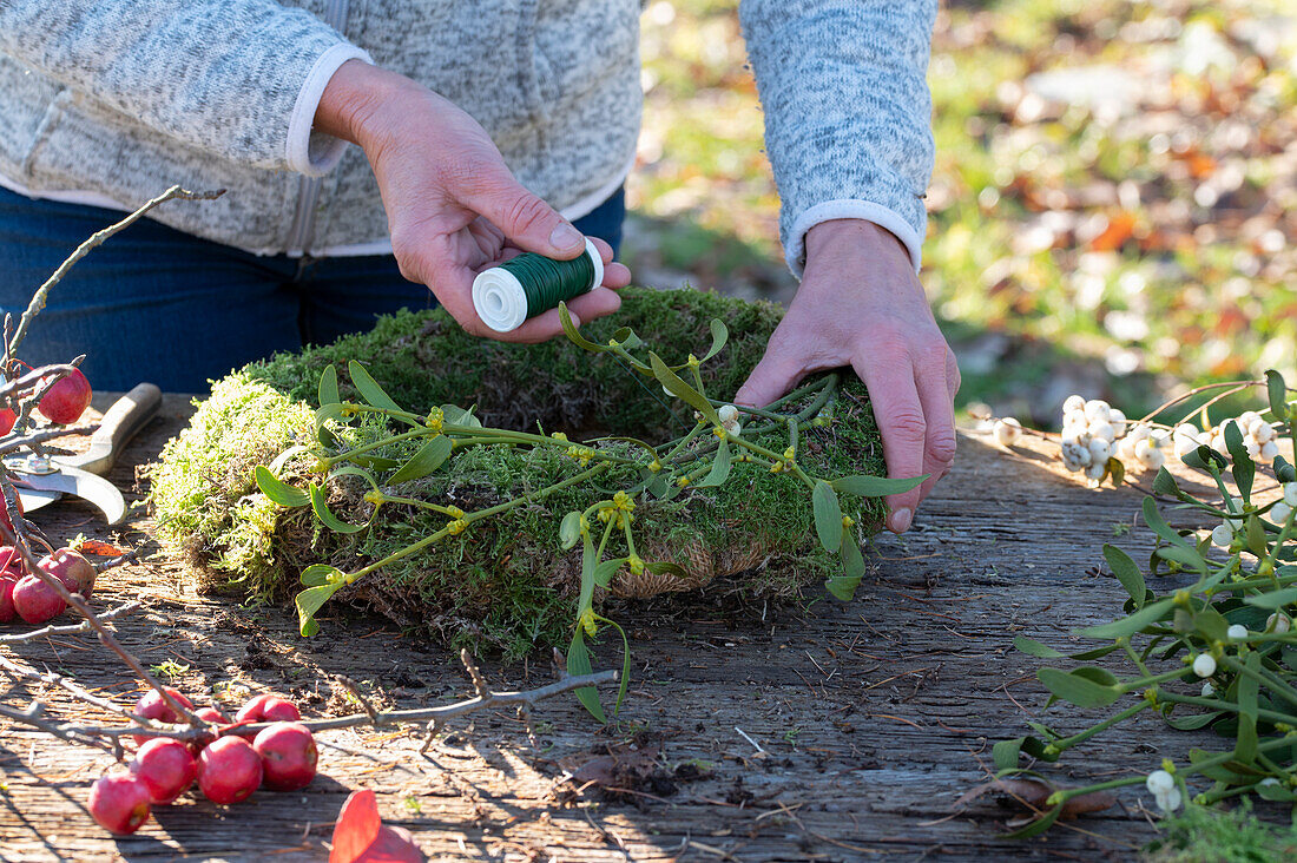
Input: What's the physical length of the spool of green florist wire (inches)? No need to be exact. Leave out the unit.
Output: 3
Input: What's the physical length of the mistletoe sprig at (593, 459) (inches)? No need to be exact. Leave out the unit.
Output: 13
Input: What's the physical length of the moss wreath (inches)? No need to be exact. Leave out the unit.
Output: 15
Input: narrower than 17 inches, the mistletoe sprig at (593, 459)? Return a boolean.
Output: true
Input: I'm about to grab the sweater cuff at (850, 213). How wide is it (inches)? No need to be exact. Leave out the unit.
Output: 3
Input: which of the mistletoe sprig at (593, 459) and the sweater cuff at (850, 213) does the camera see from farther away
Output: sweater cuff
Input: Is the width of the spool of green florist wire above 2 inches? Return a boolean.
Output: false
